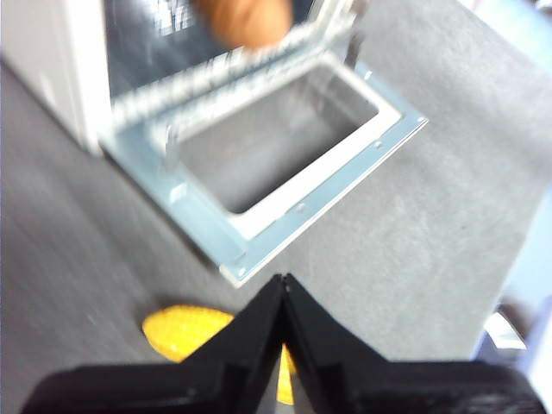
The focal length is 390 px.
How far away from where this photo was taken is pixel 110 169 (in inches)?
12.94

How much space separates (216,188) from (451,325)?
25.2cm

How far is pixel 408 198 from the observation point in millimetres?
424

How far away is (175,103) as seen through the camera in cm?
33.4

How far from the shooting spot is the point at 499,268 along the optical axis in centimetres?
42.2

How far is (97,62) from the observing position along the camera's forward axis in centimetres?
24.4

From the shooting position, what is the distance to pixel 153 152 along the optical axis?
0.994 ft

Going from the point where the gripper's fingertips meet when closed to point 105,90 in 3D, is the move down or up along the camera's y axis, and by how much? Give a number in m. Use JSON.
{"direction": "up", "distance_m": 0.110}

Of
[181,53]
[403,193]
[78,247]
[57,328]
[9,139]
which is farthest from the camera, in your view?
[403,193]

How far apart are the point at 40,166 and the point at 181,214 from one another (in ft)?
0.41

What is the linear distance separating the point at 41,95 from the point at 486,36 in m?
0.66

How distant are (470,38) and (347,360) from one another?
693mm

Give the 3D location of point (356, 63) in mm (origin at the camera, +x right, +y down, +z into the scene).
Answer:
(83, -162, 440)

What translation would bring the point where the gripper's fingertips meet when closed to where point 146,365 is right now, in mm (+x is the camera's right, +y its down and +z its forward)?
(-21, -7, -66)

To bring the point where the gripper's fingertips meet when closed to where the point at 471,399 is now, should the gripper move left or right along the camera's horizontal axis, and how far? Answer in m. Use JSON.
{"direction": "right", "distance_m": 0.024}

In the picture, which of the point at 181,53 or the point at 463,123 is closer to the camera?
the point at 181,53

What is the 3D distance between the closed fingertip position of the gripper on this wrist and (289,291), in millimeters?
11

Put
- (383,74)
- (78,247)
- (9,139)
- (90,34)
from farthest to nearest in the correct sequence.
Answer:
(383,74) > (9,139) > (78,247) > (90,34)

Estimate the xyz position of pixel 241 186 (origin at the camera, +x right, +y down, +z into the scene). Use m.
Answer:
(-0.038, -0.019, 0.361)

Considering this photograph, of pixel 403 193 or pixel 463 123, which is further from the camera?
pixel 463 123

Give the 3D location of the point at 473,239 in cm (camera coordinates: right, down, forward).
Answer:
(20.8, 3.4, 42.8)

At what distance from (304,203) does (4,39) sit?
262 millimetres

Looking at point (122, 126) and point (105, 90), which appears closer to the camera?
point (105, 90)

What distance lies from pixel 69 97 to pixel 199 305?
0.573 ft

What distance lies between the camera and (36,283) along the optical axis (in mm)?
271

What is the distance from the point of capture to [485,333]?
0.38 metres

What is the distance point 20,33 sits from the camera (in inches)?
10.47
